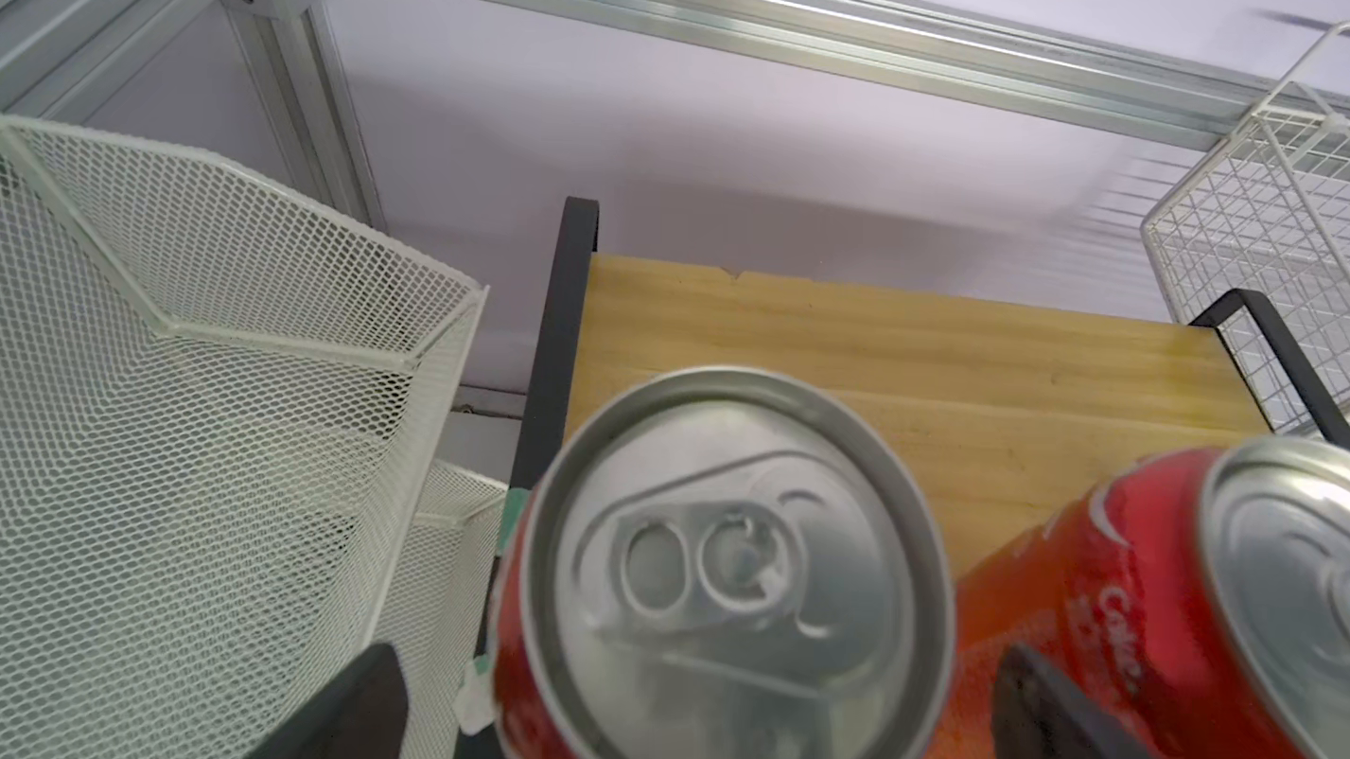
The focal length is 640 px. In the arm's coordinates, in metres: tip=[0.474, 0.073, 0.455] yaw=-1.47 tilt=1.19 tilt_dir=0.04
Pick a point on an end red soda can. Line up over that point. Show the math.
End red soda can: pixel (728, 614)
Spot straight below the gripper: (701, 688)
Gap right in the picture ≈ 0.000 m
Gap up in the picture ≈ 0.001 m
Picture right, in the arm's axes = (cos(yaw), sin(yaw)) = (cos(-1.47), sin(-1.47)) = (0.101, -0.995)
Picture up, in the arm's axes = (-sin(yaw), cos(yaw)) = (0.995, 0.101)
Move = gap right × picture right + gap up × picture up = 0.000 × (0.101, -0.995) + 0.001 × (0.995, 0.101) = (0.001, 0.000) m
Target = tip + move = (0.474, 0.073) + (0.001, 0.000) = (0.475, 0.073) m
Distance to move = √(0.001² + 0.000²) = 0.001 m
Lined up already (within 0.02 m)? 0.001 < 0.02, so yes
